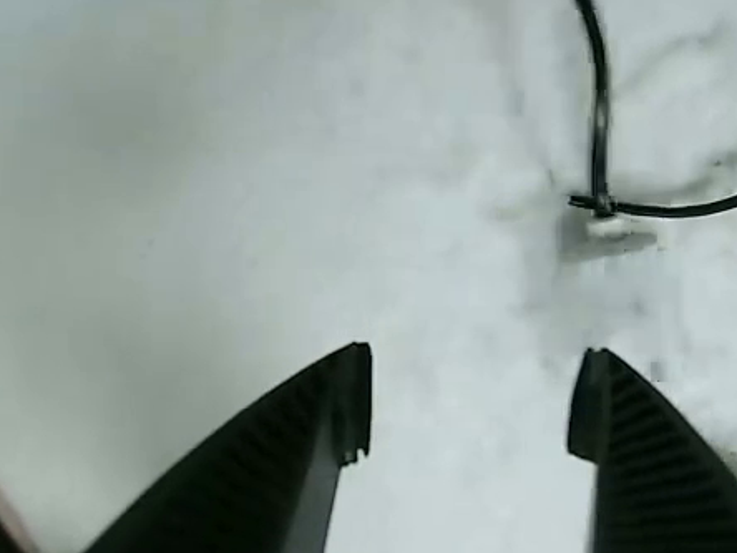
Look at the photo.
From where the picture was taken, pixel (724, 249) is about 24 centimetres away.
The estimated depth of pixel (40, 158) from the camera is 22 centimetres.
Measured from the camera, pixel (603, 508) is 9 centimetres away.
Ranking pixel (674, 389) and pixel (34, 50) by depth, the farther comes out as pixel (674, 389).
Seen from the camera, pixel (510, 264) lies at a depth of 23 centimetres.
